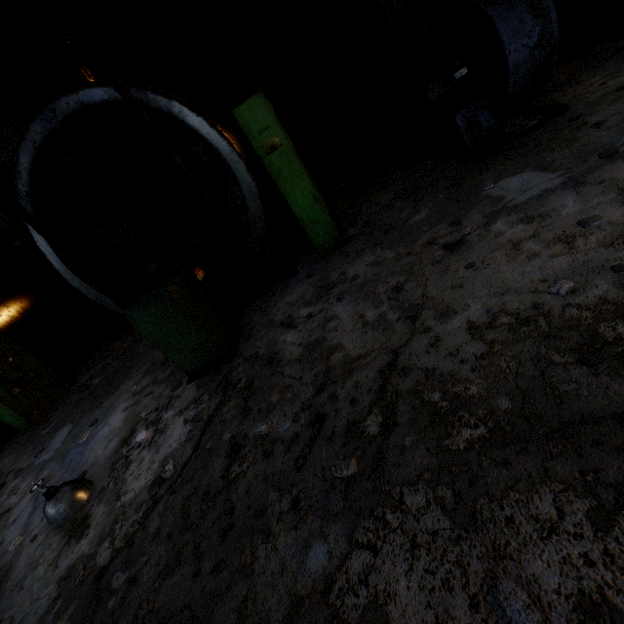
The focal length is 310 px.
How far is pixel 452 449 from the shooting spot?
193cm

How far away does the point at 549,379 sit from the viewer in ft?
6.34

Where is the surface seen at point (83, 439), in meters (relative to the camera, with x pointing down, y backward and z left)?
(2.02, -4.96, 3.64)

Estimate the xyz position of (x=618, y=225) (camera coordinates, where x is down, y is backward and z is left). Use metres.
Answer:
(-0.70, -2.53, -2.48)

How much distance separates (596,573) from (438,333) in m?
1.67

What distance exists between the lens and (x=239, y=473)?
271 cm

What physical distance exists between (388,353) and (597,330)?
1.43 meters

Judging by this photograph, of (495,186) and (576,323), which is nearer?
(576,323)

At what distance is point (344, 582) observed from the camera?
1.71 metres

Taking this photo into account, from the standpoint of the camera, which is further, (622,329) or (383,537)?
(622,329)

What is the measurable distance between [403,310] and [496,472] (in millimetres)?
1679

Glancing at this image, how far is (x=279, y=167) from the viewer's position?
4531 millimetres

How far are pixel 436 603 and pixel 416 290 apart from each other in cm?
249

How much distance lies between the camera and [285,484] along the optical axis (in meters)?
2.38

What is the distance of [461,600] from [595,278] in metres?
2.26

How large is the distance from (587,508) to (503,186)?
3.70 m

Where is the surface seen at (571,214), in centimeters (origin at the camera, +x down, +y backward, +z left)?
(-92, -291, -243)

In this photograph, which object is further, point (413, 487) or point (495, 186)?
point (495, 186)

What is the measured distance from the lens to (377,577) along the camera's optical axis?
1652 millimetres

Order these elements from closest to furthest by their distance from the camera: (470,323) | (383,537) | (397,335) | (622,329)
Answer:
(383,537) → (622,329) → (470,323) → (397,335)

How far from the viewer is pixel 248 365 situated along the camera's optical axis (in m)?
4.00

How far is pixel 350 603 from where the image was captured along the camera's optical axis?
1634 millimetres

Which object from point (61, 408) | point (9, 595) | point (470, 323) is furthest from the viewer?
point (61, 408)
